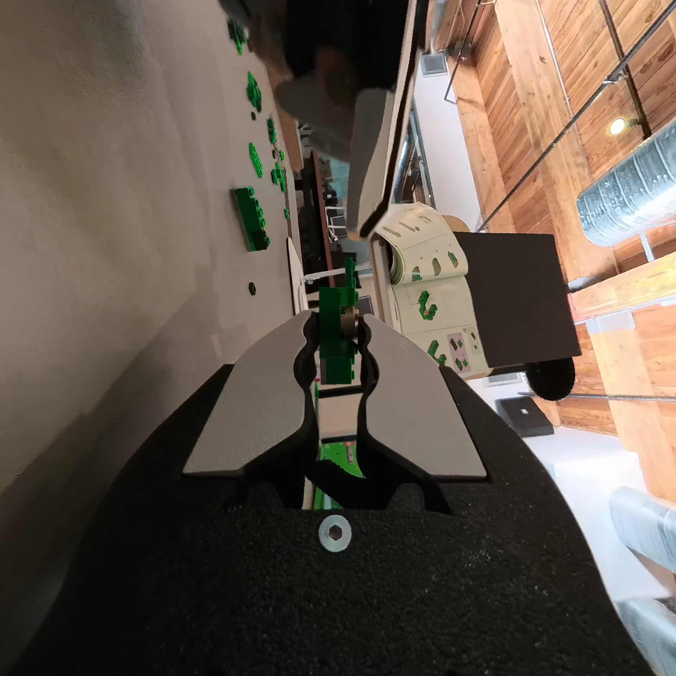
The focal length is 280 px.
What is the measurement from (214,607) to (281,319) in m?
0.321

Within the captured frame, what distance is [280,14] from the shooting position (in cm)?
12.3

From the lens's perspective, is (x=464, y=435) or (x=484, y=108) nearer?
(x=464, y=435)

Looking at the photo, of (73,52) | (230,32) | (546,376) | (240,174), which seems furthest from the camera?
(546,376)

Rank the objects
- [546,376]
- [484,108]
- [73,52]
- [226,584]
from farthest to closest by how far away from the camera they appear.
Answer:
1. [484,108]
2. [546,376]
3. [73,52]
4. [226,584]

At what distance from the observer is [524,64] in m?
3.113

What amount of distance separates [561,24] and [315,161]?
11.016 feet

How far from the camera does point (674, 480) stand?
2373 mm

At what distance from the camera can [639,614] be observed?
7.058 ft

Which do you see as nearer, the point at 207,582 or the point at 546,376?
the point at 207,582

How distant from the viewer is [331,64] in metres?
0.117

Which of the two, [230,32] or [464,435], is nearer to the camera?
[464,435]

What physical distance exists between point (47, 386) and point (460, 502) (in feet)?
0.313

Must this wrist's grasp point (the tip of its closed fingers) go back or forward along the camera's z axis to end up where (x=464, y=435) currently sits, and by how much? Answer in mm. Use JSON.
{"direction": "back", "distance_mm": 72}

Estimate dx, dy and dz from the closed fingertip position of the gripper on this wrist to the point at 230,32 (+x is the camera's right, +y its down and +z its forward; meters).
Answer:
(-0.103, -0.283, 0.128)

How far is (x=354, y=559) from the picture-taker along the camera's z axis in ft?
0.152

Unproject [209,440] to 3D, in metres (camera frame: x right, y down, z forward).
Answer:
(-0.031, 0.025, 0.069)

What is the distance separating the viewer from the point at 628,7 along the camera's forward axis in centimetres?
232.9

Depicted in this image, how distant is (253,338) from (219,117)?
0.167 metres

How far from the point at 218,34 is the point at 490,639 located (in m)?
0.369

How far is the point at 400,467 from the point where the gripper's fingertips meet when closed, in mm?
89

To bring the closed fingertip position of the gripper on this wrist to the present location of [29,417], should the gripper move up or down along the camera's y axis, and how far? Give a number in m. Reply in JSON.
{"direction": "down", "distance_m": 0.027}

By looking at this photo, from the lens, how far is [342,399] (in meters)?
3.966

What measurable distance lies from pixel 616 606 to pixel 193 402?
3.820m

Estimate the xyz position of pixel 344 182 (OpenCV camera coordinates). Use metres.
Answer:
(0.099, -2.512, 4.574)

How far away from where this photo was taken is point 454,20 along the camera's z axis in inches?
166.15

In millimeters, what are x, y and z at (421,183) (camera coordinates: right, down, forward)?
(1370, -2535, 4646)
